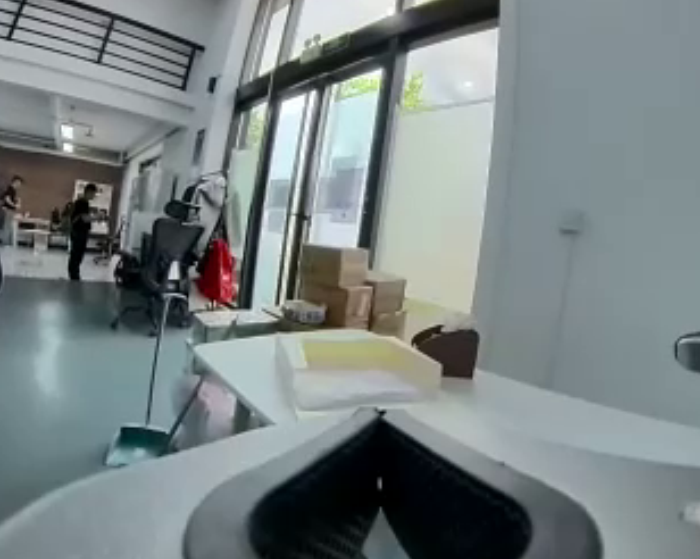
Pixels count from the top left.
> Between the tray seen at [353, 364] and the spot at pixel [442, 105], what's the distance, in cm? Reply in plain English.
approx 178 centimeters
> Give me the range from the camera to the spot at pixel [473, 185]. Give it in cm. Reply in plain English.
Looks like 177 centimeters.
